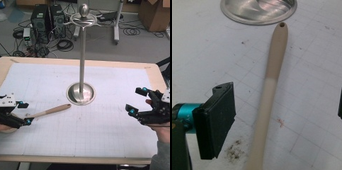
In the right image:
**Depth reading at the spot at pixel (324, 73), in millimetres?**
Roughly 200 mm from the viewpoint.

**Find the real distance, not the image one, between the handle at (272, 80) and the spot at pixel (202, 13). [millimetres]**
Looks like 197 mm.

**Pick the farther one: the handle at (272, 80) or the spot at pixel (313, 125).**
I'd go with the handle at (272, 80).

**the depth at the spot at pixel (195, 83), in millimetres?**
The spot at pixel (195, 83) sits about 203 mm away.

**Let me know the depth of the spot at pixel (267, 76). [millimetres]**
Close to 200 mm.

**From where this photo was taken, how far away is the spot at pixel (175, 127), in millimetres?**
I'd estimate 66 mm.

